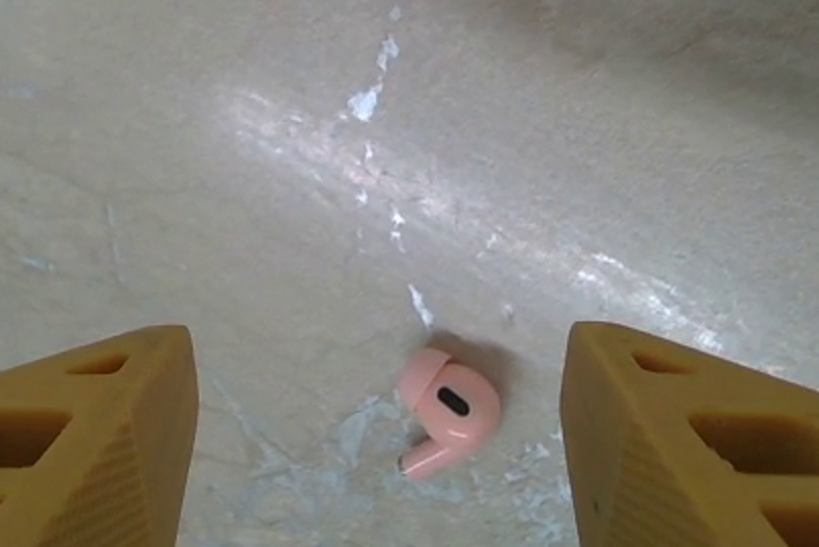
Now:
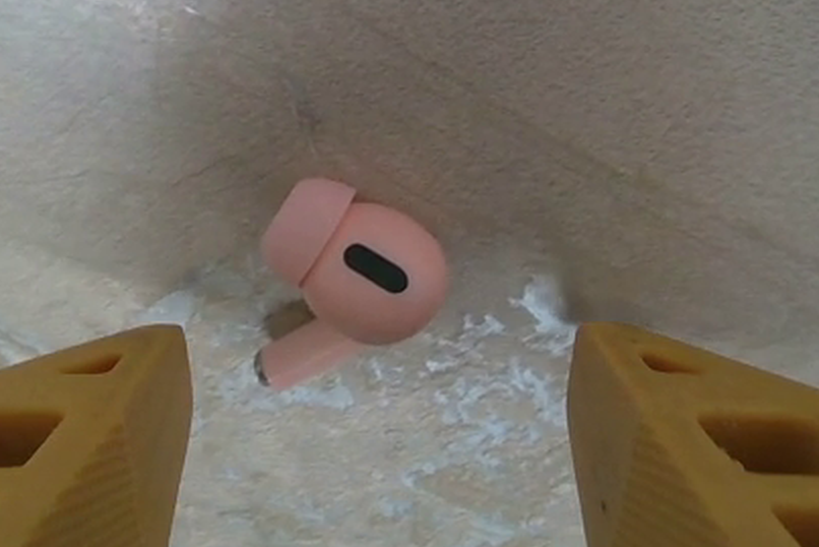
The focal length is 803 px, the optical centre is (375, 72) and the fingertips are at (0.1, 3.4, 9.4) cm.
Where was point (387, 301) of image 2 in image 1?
[461, 423]
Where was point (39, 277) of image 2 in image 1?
[283, 398]
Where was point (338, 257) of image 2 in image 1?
[434, 394]
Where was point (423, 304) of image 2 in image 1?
[482, 427]
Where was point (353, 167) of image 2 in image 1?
[452, 341]
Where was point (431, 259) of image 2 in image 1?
[490, 400]
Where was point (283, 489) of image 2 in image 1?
out of view
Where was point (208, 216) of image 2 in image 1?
[373, 367]
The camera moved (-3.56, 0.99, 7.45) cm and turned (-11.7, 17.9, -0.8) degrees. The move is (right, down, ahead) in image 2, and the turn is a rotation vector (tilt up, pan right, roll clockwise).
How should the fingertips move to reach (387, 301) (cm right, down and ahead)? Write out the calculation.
In image 1: (461, 423)
Lens distortion: small
Without the rotation = (461, 423) rotated by (11.7, -17.9, 0.8) degrees = (206, 244)
Disparity in x = 206 − 387 = -181 px
Pixels from centre = 206 − 375 = -169 px
Depth = (focal length × move right − pixels from centre × move ahead) ÷ disparity = (803 × (-3.56) − (-169) × 7.45) ÷ (-181) = (-2858.68 − (-1259.05)) ÷ (-181) = -1599.63 ÷ (-181) = 8.8 cm
Right of the camera = (x − centre x) × depth ÷ focal length = (387 − 375) × 8.8 ÷ 803 = 0.1 cm
Down from the camera = (y − centre y) × depth ÷ focal length = (301 − 72) × 8.8 ÷ 803 = 2.5 cm
Offset = (right, down, depth) − fingertips = (0.1, 2.5, 8.8) − (0.1, 3.4, 9.4) = (0.0, -0.9, -0.6) cm
Between the fingers? maybe
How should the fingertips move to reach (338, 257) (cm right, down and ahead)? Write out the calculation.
In image 1: (434, 394)
Lens distortion: small
Without the rotation = (434, 394) rotated by (11.7, -17.9, 0.8) degrees = (179, 220)
Disparity in x = 179 − 338 = -159 px
Pixels from centre = 179 − 375 = -196 px
Depth = (focal length × move right − pixels from centre × move ahead) ÷ disparity = (803 × (-3.56) − (-196) × 7.45) ÷ (-159) = (-2858.68 − (-1460.2)) ÷ (-159) = -1398.48 ÷ (-159) = 8.8 cm
Right of the camera = (x − centre x) × depth ÷ focal length = (338 − 375) × 8.8 ÷ 803 = -0.4 cm
Down from the camera = (y − centre y) × depth ÷ focal length = (257 − 72) × 8.8 ÷ 803 = 2.0 cm
Offset = (right, down, depth) − fingertips = (-0.4, 2.0, 8.8) − (0.1, 3.4, 9.4) = (-0.5, -1.4, -0.6) cm
Between the fingers? maybe
